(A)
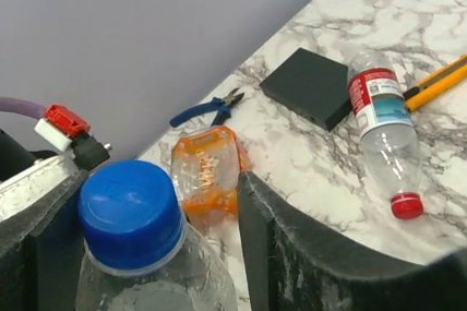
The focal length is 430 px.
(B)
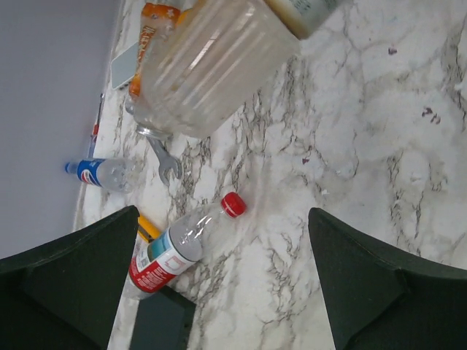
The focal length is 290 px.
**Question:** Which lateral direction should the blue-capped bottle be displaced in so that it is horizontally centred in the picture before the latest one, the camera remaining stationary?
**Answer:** Right

